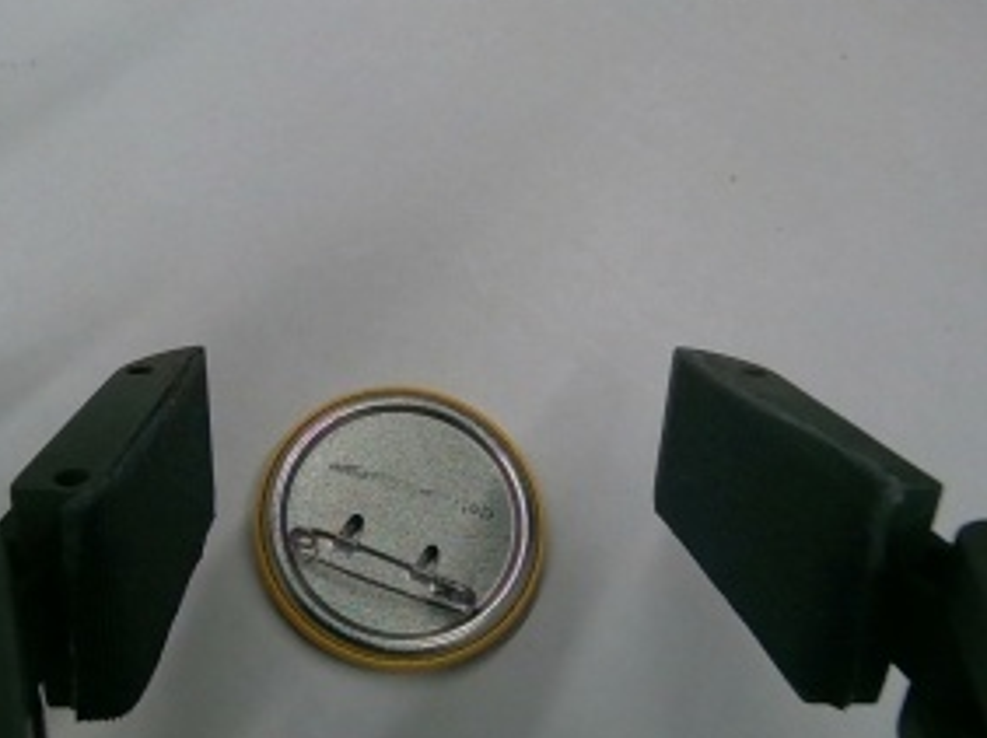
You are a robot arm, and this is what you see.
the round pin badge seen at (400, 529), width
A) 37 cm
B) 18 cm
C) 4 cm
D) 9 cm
C) 4 cm
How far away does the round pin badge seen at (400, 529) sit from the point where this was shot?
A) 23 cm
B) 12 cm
B) 12 cm
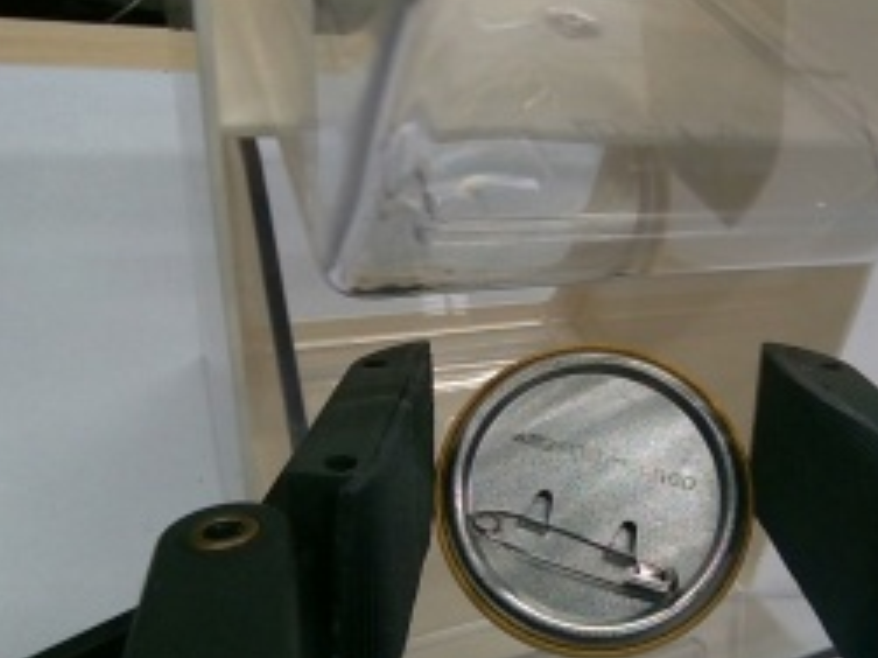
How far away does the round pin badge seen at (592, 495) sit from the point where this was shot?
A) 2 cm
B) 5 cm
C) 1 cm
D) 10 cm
D) 10 cm
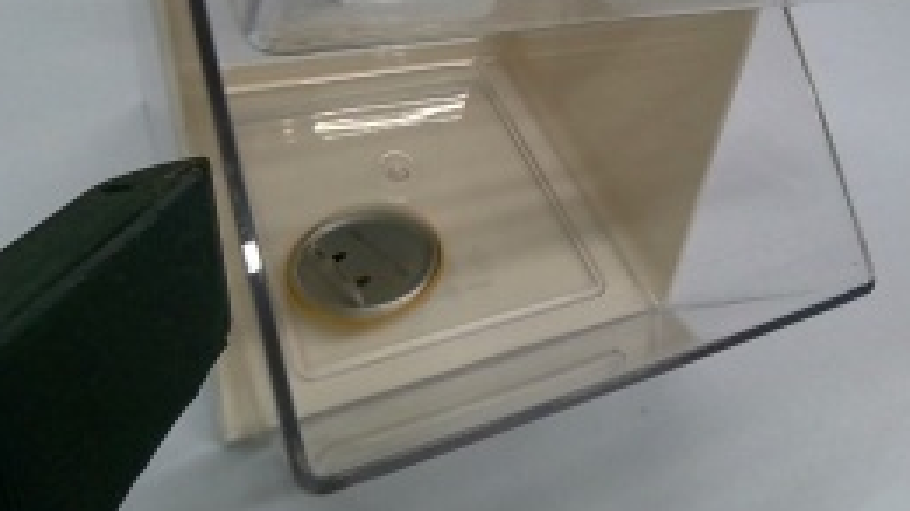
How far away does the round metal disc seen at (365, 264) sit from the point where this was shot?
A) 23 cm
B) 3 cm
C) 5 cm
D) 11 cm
A) 23 cm
